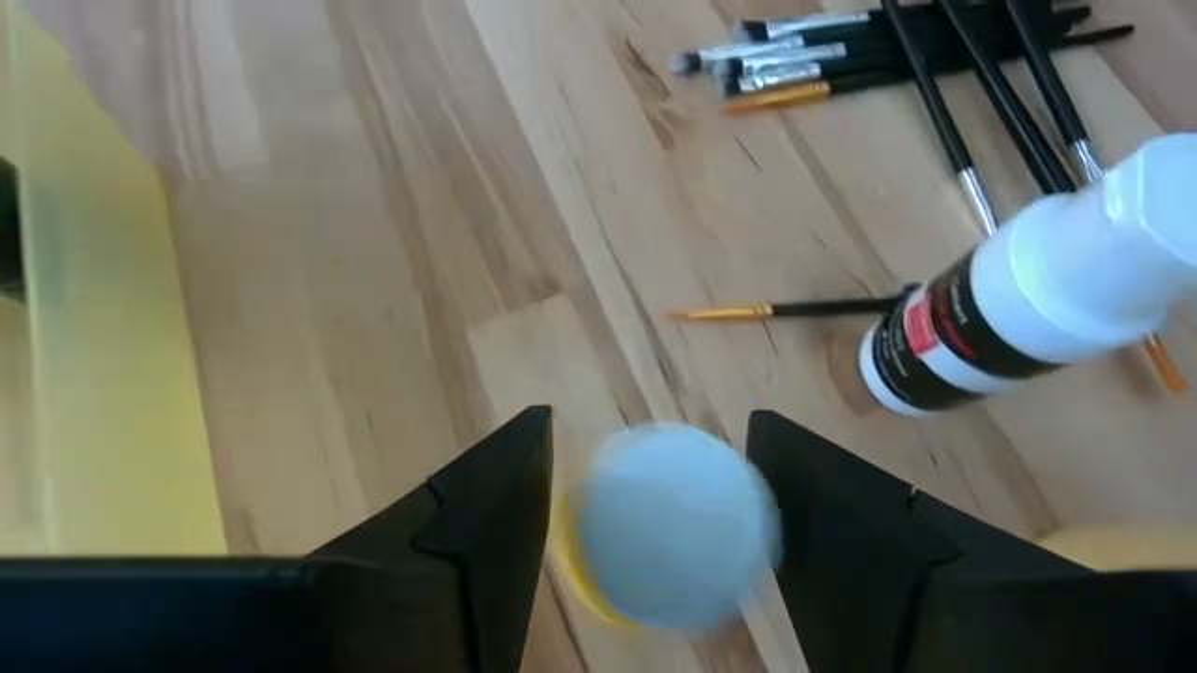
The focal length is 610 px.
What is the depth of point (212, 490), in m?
0.175
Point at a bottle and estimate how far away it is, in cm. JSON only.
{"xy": [1067, 288], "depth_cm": 11.3}
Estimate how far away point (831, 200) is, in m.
0.211
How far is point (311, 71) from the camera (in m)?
0.227
